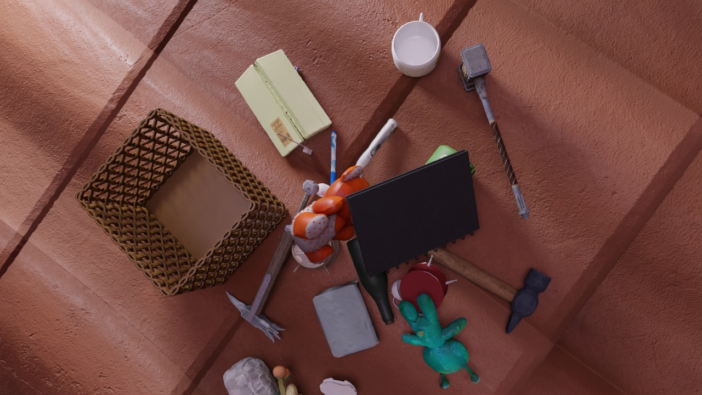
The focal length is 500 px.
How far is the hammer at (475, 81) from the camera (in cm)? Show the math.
Edge pixels: (468, 47), (524, 219)
Physical size parallel to the image plane ≈ 33.4 cm
Size in pixels = √((524 - 468)² + (219 - 47)²) = 181 px
Distance = focal length · physical size / size in pixels = 500 · 33.4 / 181 = 92.3 cm
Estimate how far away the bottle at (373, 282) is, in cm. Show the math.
Edge pixels: (346, 242), (393, 322)
Physical size parallel to the image plane ≈ 17.7 cm
Size in pixels = √((393 - 346)² + (322 - 242)²) = 93 px
Distance = focal length · physical size / size in pixels = 500 · 17.7 / 93 = 95.2 cm
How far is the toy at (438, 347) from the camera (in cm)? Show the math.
Edge pixels: (425, 293), (446, 388)
Physical size parallel to the image plane ≈ 17.8 cm
Size in pixels = √((446 - 425)² + (388 - 293)²) = 97 px
Distance = focal length · physical size / size in pixels = 500 · 17.8 / 97 = 91.8 cm
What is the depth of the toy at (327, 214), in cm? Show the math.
Edge pixels: (294, 246), (367, 181)
Physical size parallel to the image plane ≈ 17.4 cm
Size in pixels = √((367 - 294)² + (246 - 181)²) = 98 px
Distance = focal length · physical size / size in pixels = 500 · 17.4 / 98 = 88.8 cm
